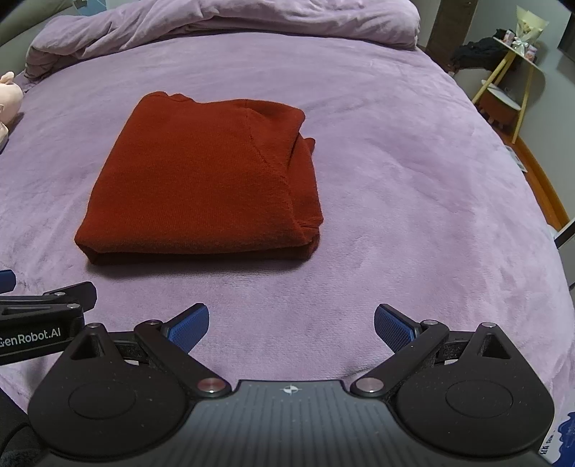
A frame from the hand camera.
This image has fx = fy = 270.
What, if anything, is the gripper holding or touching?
The gripper is not holding anything.
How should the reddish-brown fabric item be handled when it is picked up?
It should be grasped gently by an edge and lifted slowly so that its folds stay in place.
I want to know how far the fuzzy lilac bed cover at (413, 179) is from point (212, 114). I need it in cm.
26.3 cm
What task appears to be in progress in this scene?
Possibly folding a cloth.
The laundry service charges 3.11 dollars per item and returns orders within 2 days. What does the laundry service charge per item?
The laundry service charges 3.11 dollars per item.
